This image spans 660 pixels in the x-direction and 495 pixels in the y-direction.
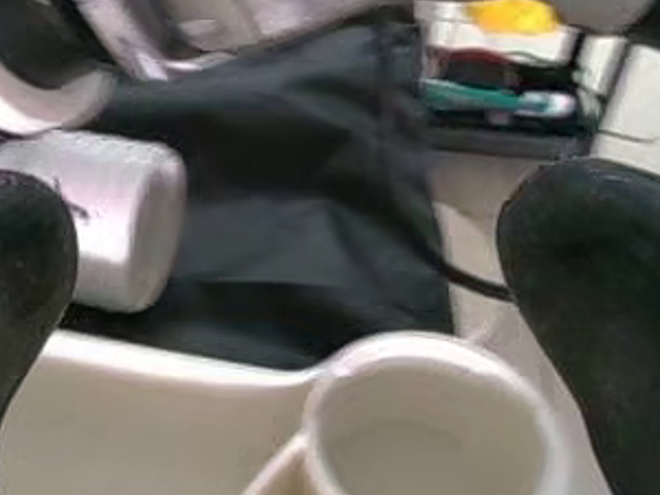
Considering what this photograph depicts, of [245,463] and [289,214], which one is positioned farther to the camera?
[289,214]

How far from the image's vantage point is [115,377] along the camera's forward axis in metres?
0.213

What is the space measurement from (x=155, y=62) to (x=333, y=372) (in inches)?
3.27

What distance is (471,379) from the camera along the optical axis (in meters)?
0.221

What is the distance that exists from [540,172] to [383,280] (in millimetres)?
189

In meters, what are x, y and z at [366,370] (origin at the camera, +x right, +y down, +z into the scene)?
(0.008, 0.029, 0.218)

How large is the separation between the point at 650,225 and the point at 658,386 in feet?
0.045

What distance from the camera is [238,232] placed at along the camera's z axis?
29.9cm

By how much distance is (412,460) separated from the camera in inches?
8.18

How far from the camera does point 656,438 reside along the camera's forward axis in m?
0.080

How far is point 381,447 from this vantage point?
0.209 m

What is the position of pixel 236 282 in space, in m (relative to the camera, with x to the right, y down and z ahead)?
(-0.029, 0.011, 0.280)

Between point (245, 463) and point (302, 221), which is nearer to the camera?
point (245, 463)

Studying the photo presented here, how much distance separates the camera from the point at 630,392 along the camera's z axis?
0.084 metres

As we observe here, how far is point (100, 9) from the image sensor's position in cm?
17.6

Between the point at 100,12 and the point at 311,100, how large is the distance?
0.615 ft

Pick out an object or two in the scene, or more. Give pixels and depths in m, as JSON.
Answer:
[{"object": "empty corner socket", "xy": [423, 452], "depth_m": 0.210}]
